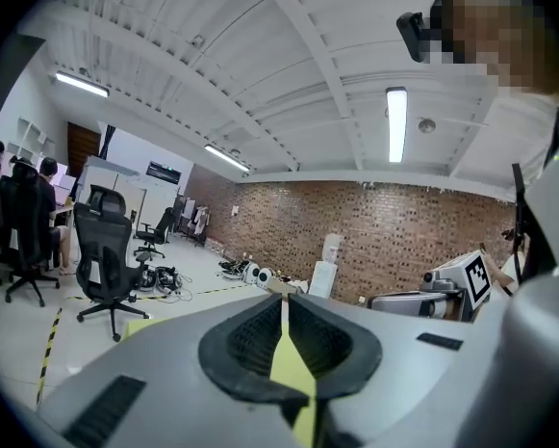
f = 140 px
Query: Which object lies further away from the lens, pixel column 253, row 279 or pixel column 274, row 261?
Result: pixel column 274, row 261
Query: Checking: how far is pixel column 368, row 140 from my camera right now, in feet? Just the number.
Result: 6.3
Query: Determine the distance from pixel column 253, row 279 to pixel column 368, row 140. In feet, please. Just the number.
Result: 10.6
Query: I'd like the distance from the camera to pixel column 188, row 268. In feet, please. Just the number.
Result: 8.6
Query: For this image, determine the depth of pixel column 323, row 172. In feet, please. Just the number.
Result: 9.6
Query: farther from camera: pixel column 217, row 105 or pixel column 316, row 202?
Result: pixel column 316, row 202
